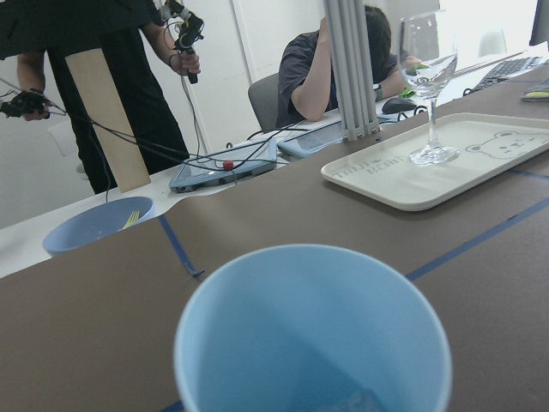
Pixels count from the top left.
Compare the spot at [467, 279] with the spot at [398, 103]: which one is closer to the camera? the spot at [467, 279]
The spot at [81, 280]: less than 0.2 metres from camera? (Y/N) N
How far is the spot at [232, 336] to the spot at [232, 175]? 0.856 metres
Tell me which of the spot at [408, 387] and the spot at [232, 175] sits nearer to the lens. the spot at [408, 387]
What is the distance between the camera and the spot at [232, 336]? 0.172 metres
